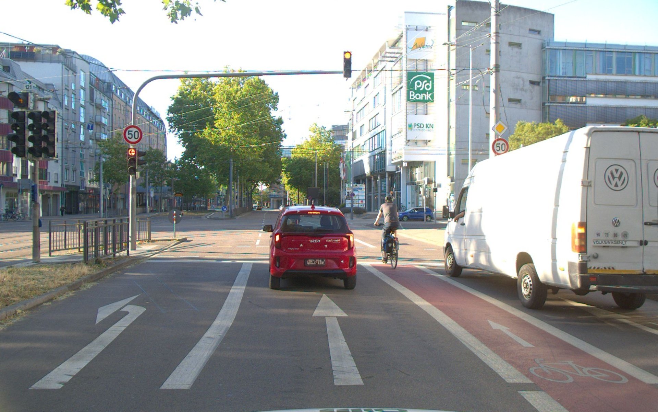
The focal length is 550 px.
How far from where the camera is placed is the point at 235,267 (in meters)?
13.2

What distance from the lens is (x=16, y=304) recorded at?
25.4 ft

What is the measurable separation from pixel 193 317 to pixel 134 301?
162cm

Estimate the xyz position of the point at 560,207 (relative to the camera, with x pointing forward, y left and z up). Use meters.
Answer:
(7.90, -3.23, -0.07)

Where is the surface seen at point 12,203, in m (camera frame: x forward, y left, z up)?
(66.09, 38.46, -0.12)

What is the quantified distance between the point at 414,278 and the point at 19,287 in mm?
7439

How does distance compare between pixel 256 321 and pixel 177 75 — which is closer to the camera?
pixel 256 321

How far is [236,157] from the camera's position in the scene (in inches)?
2688

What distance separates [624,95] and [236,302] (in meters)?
76.0

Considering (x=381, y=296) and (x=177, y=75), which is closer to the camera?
(x=381, y=296)

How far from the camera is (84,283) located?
33.2ft

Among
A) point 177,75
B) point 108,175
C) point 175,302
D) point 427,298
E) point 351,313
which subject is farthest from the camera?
point 108,175

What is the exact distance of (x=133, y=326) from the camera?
22.2 ft

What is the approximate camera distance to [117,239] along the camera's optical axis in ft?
46.7

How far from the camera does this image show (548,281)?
8.44 meters

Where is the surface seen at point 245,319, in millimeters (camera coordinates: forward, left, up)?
(7402, 1194, -1487)

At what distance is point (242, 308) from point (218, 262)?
6676 millimetres

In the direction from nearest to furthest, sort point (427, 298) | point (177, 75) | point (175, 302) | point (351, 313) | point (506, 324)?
point (506, 324), point (351, 313), point (175, 302), point (427, 298), point (177, 75)

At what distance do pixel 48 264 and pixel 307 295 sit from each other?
23.8 feet

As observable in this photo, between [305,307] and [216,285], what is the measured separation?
2748mm

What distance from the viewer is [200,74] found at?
58.8 ft

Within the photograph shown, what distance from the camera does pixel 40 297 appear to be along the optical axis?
841 centimetres

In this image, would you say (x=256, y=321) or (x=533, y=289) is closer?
(x=256, y=321)
